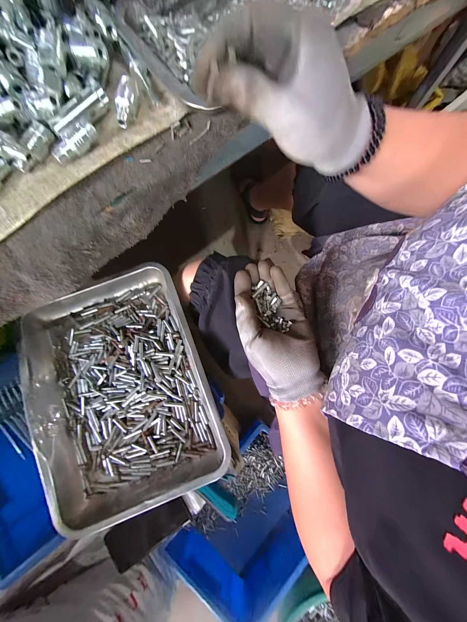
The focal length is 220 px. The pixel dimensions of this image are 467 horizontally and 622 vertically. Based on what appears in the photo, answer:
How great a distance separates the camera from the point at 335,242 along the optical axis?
447 mm

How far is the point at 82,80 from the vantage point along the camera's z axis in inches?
10.30

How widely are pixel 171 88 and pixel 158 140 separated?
2.11 inches

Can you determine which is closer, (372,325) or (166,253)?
(372,325)

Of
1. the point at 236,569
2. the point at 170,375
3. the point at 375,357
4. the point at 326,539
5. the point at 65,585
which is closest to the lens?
the point at 375,357

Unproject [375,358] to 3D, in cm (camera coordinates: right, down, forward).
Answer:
(11.1, 3.8, 17.6)

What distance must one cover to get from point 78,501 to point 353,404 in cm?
42.0

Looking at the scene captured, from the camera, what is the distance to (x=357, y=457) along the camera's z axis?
165 mm

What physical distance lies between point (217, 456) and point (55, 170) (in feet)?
1.402

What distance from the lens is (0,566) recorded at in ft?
1.030

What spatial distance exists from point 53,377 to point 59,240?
254 millimetres

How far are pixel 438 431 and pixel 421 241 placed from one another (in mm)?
147

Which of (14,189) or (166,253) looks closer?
(14,189)

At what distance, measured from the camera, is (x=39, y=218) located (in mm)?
237

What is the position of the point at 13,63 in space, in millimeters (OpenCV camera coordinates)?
(-228, -257, 232)

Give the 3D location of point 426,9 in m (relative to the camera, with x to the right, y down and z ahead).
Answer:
(0.282, -0.441, 0.327)

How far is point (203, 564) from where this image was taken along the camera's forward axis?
619 mm

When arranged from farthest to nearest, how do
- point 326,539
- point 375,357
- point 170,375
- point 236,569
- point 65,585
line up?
point 236,569 → point 65,585 → point 170,375 → point 326,539 → point 375,357

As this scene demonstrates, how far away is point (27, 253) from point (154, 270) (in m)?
0.169

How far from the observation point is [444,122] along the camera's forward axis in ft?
0.725

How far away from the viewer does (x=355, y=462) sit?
166mm

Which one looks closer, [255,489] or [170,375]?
[170,375]

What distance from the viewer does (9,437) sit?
16.95 inches
